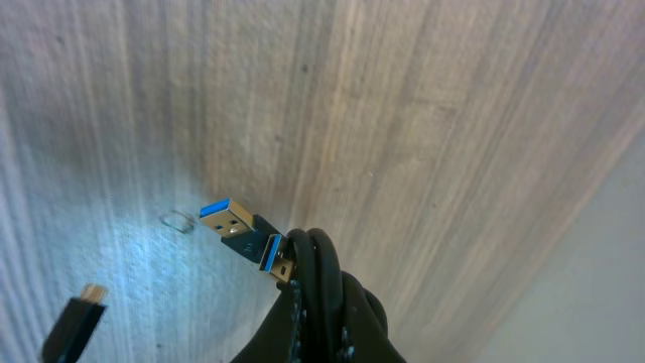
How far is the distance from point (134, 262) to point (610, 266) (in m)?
0.480

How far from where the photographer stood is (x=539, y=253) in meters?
0.414

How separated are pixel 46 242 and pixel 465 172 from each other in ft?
0.853

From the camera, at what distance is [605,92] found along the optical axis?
0.910 ft

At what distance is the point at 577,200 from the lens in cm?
37.5

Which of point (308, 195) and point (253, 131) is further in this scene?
point (308, 195)

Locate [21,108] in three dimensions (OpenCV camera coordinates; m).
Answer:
(-0.109, -0.027, 0.117)

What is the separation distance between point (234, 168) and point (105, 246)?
2.86 inches

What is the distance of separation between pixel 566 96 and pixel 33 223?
1.150 feet

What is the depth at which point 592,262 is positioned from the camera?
389 mm

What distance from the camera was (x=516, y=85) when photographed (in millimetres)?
224

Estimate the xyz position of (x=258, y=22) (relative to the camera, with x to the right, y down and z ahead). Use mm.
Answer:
(-27, -66, 135)

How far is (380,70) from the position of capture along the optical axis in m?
0.172

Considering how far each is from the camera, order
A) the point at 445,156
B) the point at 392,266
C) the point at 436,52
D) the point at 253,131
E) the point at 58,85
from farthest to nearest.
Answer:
1. the point at 392,266
2. the point at 445,156
3. the point at 436,52
4. the point at 253,131
5. the point at 58,85

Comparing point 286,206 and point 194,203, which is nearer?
point 194,203

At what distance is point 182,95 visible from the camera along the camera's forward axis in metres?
0.137

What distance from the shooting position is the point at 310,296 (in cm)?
8.2

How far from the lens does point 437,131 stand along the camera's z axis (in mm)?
215

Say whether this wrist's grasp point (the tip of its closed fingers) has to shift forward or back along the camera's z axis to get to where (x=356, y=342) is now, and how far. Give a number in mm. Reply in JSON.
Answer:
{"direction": "back", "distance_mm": 34}

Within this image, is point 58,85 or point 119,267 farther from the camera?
point 119,267

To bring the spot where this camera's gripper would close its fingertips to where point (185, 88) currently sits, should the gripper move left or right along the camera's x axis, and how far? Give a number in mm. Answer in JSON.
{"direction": "left", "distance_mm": 56}

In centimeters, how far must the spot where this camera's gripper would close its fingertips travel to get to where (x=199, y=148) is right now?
9.5

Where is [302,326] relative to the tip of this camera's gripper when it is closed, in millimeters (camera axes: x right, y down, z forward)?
(-4, 1, -16)

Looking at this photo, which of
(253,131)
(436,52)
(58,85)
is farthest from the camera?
(436,52)

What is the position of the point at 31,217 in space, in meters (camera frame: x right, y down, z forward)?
(-0.124, 0.015, 0.137)

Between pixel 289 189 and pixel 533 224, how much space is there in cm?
30.8

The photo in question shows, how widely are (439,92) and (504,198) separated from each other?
15.7cm
